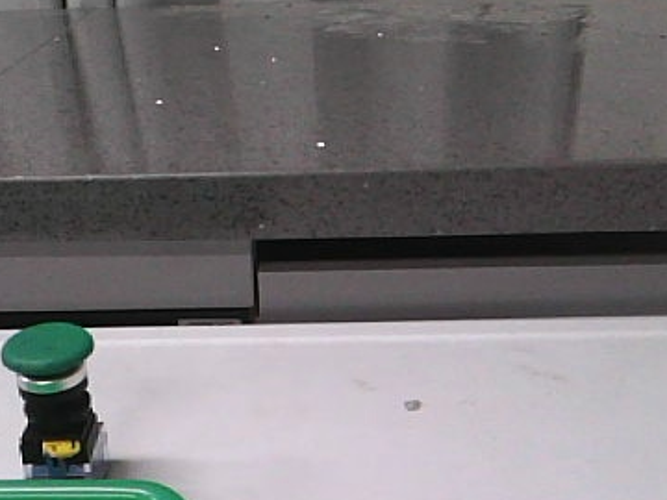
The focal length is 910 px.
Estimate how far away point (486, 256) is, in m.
0.538
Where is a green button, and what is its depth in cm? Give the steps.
Location: (47, 350)
Opposite edges: (2, 350), (91, 350)
Apparent size = 91 - 2 = 89 px
Physical size ≈ 3.6 cm
Distance = focal length * physical size / apparent size = 910 * 3.6 / 89 = 36.8 cm
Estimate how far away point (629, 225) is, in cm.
50.0
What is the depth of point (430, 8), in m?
0.932
